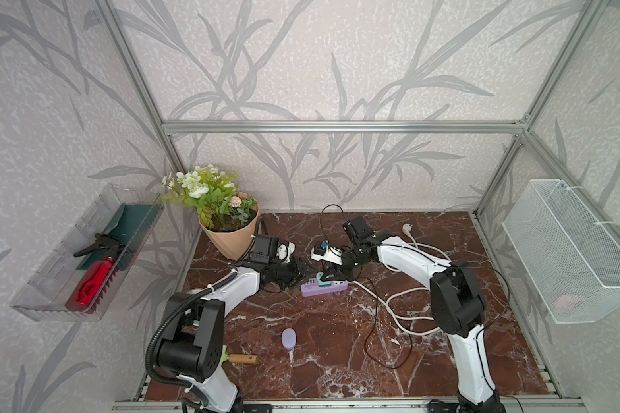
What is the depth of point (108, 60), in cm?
75.4
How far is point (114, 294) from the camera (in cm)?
62.6
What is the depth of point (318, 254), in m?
0.823
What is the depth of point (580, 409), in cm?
77.6
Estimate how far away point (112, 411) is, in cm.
77.1
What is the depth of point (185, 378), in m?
0.503
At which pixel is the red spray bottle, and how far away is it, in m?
(94, 277), 0.613 m
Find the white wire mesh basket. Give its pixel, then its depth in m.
(585, 279), 0.622 m
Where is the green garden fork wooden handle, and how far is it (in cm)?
(241, 358), 83.2 cm
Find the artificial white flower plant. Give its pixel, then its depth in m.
(211, 191), 0.887 m
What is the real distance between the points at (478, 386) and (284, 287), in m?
0.531
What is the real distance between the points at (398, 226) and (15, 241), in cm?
107.6
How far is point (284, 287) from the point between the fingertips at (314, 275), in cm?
10.8
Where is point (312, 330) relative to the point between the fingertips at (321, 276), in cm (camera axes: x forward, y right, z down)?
-1.1, -2.7, 16.4
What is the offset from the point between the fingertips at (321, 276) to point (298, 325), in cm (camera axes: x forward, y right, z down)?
0.2, -7.1, 15.2
